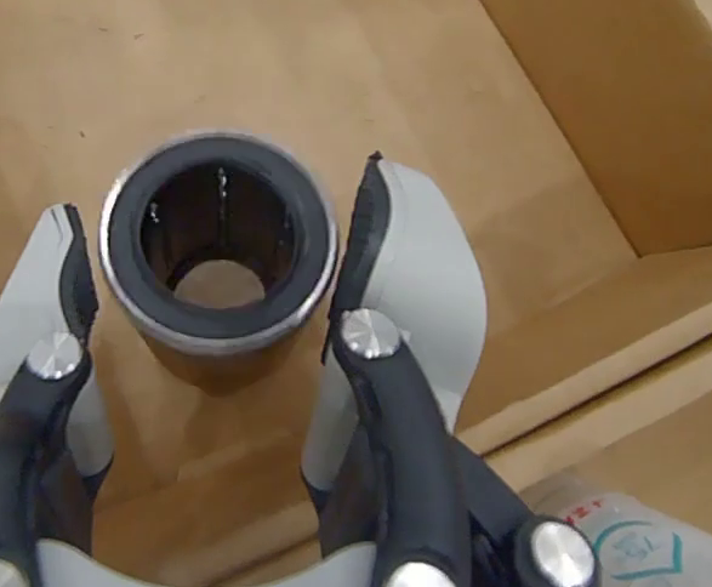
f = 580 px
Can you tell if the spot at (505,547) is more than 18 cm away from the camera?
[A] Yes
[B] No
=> B
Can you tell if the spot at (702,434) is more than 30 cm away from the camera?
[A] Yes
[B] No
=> B
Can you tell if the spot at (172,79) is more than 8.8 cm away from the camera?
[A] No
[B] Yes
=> B
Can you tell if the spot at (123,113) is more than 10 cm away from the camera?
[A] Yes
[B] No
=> A
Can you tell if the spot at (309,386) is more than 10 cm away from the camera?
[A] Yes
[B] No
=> A
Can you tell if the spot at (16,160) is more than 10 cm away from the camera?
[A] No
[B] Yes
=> B
